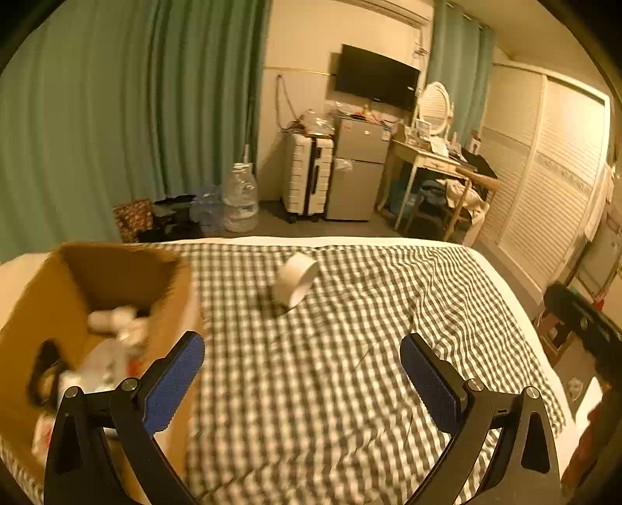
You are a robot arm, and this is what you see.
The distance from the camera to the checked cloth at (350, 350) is 32 cm.
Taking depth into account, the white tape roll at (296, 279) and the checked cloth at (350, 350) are 13 cm apart.
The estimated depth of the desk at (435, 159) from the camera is 148 cm.
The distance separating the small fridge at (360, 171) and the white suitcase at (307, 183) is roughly 38 cm.
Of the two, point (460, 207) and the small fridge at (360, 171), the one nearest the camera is point (460, 207).
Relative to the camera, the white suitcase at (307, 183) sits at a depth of 157 cm.
